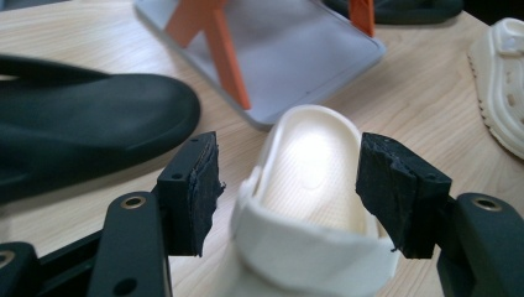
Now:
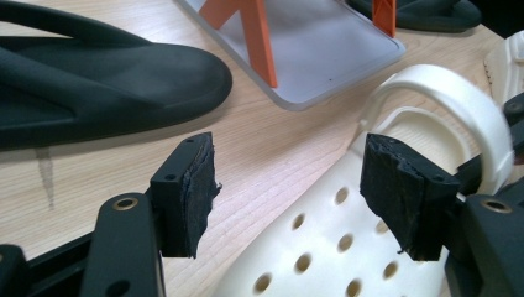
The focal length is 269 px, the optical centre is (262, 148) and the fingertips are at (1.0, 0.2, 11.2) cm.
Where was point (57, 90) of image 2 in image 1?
[2, 148]
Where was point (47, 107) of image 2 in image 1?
out of view
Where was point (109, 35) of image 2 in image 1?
[62, 72]
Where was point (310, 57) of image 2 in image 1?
[287, 68]
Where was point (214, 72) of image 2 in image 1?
[179, 101]
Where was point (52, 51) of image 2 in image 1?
[1, 97]
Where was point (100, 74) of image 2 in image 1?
[53, 121]
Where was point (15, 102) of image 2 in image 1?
out of view
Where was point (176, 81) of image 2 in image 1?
[139, 116]
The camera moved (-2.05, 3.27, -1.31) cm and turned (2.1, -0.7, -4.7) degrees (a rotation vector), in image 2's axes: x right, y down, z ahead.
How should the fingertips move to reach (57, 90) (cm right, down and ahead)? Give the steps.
Match in image 1: (2, 148)
Lens distortion: small
Without the rotation = (2, 148) rotated by (-2.1, 0.7, 4.7) degrees = (9, 137)
Disparity in x = 9 - 57 = -48 px
Pixels from centre = 9 - 262 = -253 px
Depth = (focal length * move right - pixels from centre * move ahead) / disparity = (269 * (-2.05) - (-253) * (-1.31)) / (-48) = (-551.45 - 331.43) / (-48) = -882.88 / (-48) = 18.4 cm
Right of the camera ~ -14.2 cm
Down from the camera ~ -4.0 cm
From the fingertips = (right, down, depth) - fingertips = (-14.2, -4.0, 18.4) - (1.0, 0.2, 11.2) = (-15.2, -4.2, 7.2) cm
Between the fingers? no
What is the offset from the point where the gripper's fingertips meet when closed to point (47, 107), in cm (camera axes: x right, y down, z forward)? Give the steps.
Match in image 1: out of view, so can't triangulate
Estimated depth ~ 18.8 cm
Right of the camera ~ -15.2 cm
Down from the camera ~ -2.9 cm
From the fingertips = (right, down, depth) - fingertips = (-15.2, -2.9, 18.8) - (1.0, 0.2, 11.2) = (-16.2, -3.1, 7.6) cm
Between the fingers? no
